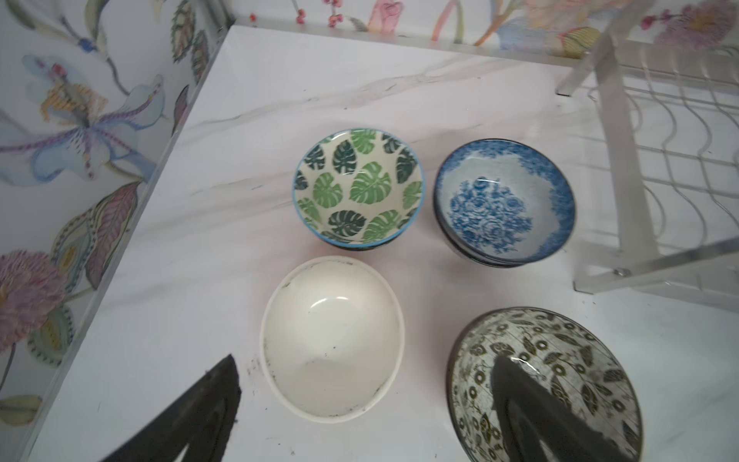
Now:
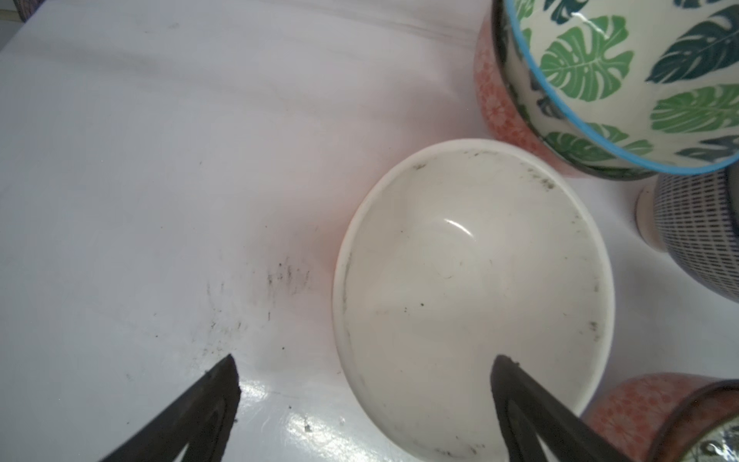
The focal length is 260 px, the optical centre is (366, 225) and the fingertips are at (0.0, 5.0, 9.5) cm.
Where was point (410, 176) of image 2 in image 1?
[284, 291]
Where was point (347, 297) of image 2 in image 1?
[271, 362]
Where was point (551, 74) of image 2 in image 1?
[357, 197]
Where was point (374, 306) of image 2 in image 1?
[304, 360]
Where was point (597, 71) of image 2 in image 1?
[379, 185]
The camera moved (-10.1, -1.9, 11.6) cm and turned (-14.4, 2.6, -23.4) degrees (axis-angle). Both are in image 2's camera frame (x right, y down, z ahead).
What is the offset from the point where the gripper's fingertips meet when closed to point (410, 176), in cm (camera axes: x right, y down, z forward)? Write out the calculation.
Same point in image 1: (284, 291)
Lens distortion: small
Without the rotation = (284, 291) rotated by (14.4, -2.6, 23.4) degrees = (266, 186)
Disparity in x = 266 − 410 = -144 px
Pixels from centre = 266 − 366 = -100 px
Depth = (focal length × move right − pixels from centre × move ahead) / disparity = (260 × (-10.1) − (-100) × 11.6) / (-144) = (-2626 − (-1160)) / (-144) = -1466 / (-144) = 10.2 cm
Right of the camera = (x − centre x) × depth / focal length = (410 − 366) × 10.2 / 260 = 1.7 cm
Down from the camera = (y − centre y) × depth / focal length = (176 − 225) × 10.2 / 260 = -1.9 cm
Offset = (right, down, depth) − fingertips = (1.7, -1.9, 10.2) − (0.0, 5.0, 9.5) = (1.7, -6.9, 0.7) cm
Between the fingers? no
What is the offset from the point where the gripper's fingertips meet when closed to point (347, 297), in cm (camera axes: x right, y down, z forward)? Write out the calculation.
Same point in image 1: (271, 362)
Lens distortion: small
Without the rotation = (271, 362) rotated by (14.4, -2.6, 23.4) degrees = (233, 244)
Disparity in x = 233 − 347 = -114 px
Pixels from centre = 233 − 366 = -133 px
Depth = (focal length × move right − pixels from centre × move ahead) / disparity = (260 × (-10.1) − (-133) × 11.6) / (-114) = (-2626 − (-1542.8)) / (-114) = -1083.2 / (-114) = 9.5 cm
Right of the camera = (x − centre x) × depth / focal length = (347 − 366) × 9.5 / 260 = -0.7 cm
Down from the camera = (y − centre y) × depth / focal length = (297 − 225) × 9.5 / 260 = 2.6 cm
Offset = (right, down, depth) − fingertips = (-0.7, 2.6, 9.5) − (0.0, 5.0, 9.5) = (-0.7, -2.4, 0.0) cm
Between the fingers? no
